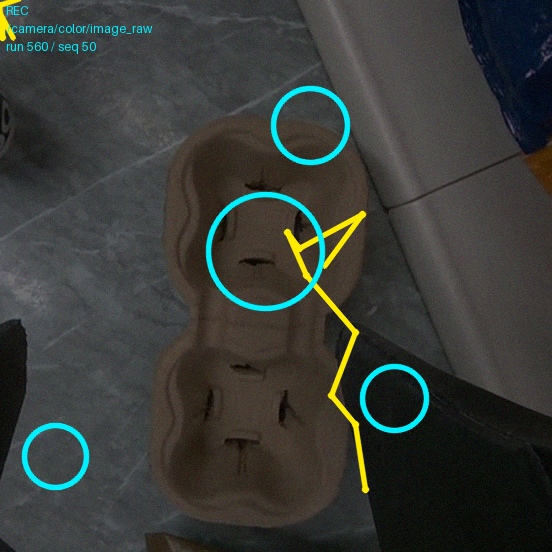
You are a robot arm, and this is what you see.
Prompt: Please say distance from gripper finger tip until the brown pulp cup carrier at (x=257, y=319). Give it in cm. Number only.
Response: 13.7

